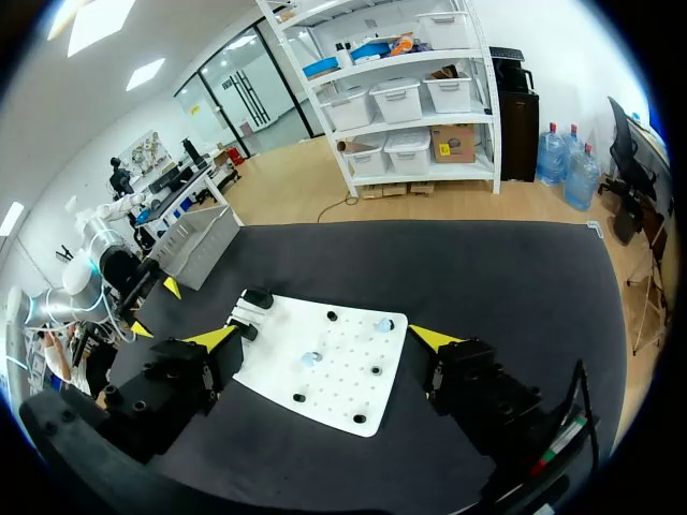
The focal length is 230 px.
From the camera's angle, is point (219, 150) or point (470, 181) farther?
point (219, 150)

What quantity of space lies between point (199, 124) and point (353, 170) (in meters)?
4.266

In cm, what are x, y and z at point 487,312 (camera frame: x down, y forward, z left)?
(7.7, 22.2, -19.3)

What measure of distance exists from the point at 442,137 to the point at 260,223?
1.786 metres

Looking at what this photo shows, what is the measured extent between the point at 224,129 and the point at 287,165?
2.184 metres

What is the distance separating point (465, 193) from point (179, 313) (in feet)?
5.671

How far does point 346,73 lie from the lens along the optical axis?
104.8cm

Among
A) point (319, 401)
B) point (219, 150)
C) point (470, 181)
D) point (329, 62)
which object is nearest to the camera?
point (319, 401)

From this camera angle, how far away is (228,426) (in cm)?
23.5

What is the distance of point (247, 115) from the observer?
3449 mm

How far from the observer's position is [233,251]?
53.4cm

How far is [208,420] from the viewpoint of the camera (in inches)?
9.76

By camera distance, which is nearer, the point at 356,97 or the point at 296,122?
the point at 356,97

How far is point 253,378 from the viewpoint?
0.910 ft

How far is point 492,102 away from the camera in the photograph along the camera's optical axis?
32.92 inches

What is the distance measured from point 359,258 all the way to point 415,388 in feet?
0.723

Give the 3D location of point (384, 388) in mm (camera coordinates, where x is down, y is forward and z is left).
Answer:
(154, 213, -61)

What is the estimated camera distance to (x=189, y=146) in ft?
9.302

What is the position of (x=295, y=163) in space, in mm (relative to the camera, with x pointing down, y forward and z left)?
(-1176, 2901, 464)

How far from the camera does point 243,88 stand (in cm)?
299.7

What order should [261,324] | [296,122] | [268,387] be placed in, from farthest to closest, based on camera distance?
[296,122] > [261,324] > [268,387]

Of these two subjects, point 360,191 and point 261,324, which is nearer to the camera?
point 261,324

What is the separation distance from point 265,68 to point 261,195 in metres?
2.232
